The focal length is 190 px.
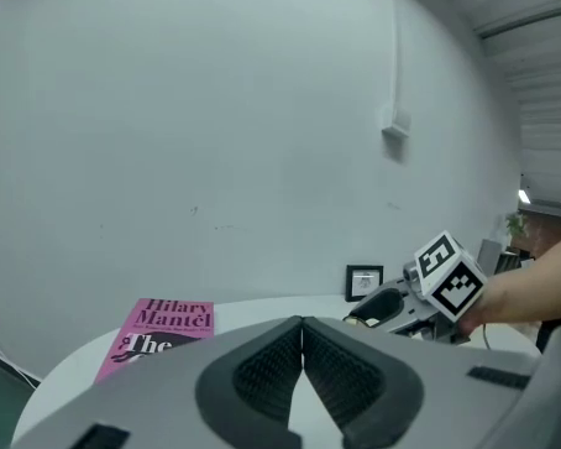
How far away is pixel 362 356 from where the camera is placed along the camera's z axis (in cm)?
5.9

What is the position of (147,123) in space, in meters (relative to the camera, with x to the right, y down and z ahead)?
(-0.318, -0.240, 0.367)

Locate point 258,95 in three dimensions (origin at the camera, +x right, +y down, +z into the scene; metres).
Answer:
(-0.058, -0.320, 0.413)

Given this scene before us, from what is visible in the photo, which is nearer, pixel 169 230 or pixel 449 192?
pixel 169 230

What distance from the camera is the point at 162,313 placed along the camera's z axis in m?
0.312

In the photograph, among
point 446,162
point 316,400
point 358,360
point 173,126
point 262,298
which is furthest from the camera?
point 446,162

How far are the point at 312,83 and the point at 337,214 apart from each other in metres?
0.374

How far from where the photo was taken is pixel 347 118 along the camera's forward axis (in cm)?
47.3

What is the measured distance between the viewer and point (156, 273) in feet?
1.397

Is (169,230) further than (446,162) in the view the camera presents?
No

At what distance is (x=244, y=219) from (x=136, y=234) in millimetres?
272

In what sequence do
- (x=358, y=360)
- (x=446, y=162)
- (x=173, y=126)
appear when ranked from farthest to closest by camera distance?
(x=446, y=162)
(x=173, y=126)
(x=358, y=360)

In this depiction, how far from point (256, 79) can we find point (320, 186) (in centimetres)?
32.4

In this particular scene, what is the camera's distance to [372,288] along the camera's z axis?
0.557 meters

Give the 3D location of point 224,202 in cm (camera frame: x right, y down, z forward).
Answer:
(-13.5, -5.4, 44.2)

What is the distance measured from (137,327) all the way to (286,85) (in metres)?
0.617

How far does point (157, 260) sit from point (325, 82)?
649 millimetres

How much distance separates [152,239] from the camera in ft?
1.355

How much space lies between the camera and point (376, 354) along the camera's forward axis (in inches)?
2.27

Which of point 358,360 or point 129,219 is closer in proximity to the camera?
point 358,360

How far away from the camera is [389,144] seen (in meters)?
0.517

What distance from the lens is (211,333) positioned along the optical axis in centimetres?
29.6

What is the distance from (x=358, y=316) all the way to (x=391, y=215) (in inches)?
16.32
